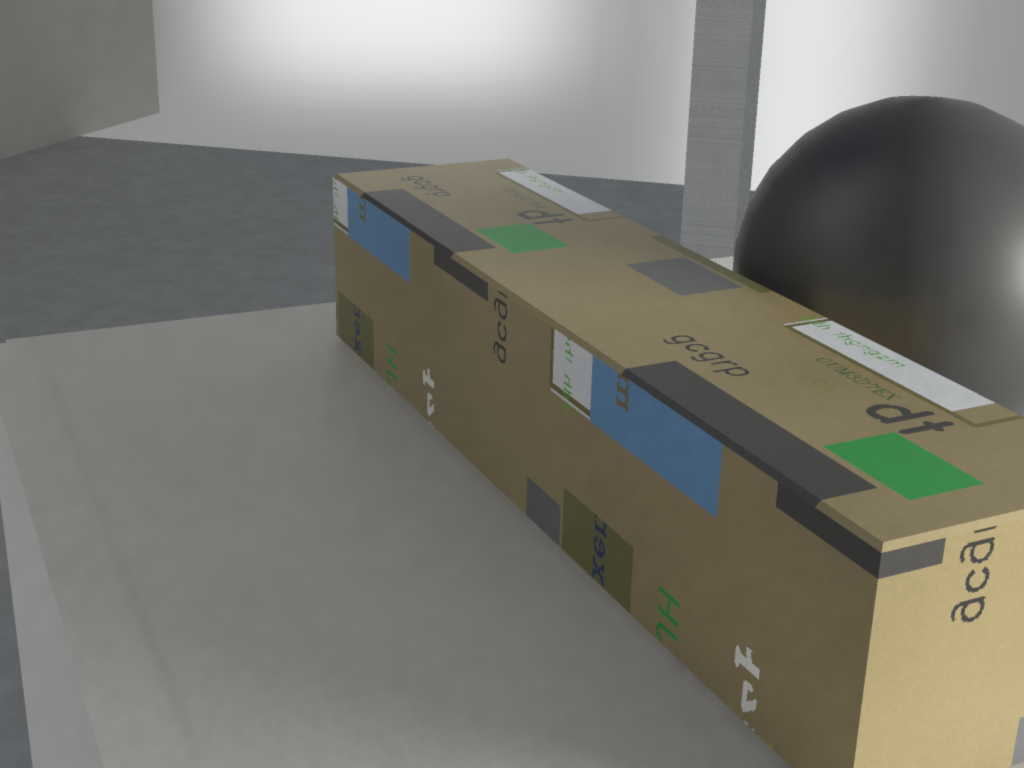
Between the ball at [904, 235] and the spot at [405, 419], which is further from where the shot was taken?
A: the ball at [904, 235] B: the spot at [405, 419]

B: the spot at [405, 419]

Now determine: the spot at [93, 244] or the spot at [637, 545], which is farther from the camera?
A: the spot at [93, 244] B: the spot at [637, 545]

A: the spot at [93, 244]

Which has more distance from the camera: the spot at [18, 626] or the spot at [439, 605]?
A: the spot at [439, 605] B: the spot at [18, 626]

B: the spot at [18, 626]

